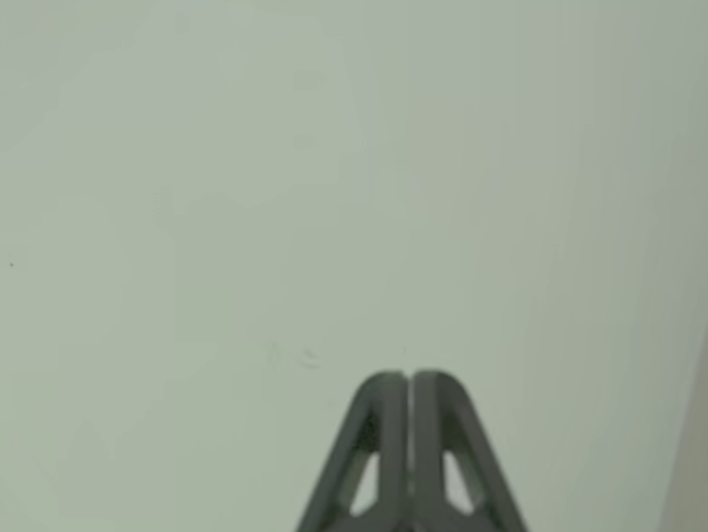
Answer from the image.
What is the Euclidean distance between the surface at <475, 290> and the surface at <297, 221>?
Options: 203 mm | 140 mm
140 mm

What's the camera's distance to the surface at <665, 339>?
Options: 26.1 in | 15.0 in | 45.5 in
26.1 in

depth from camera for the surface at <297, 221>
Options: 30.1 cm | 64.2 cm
64.2 cm

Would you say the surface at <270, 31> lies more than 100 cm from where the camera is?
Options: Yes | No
No

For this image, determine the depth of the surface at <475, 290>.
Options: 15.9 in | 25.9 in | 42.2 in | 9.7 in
25.9 in

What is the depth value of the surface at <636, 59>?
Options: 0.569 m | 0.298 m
0.569 m

